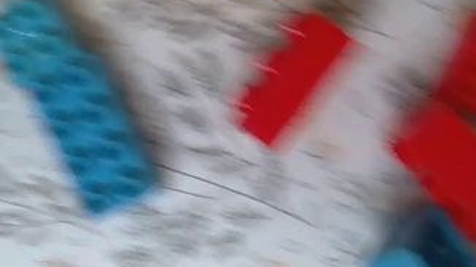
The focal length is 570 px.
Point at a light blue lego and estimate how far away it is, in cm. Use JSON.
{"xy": [67, 79], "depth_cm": 22.7}
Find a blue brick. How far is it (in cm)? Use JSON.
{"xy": [428, 257], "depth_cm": 20.0}
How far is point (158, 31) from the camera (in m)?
0.237
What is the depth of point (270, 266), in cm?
23.6
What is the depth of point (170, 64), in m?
0.237
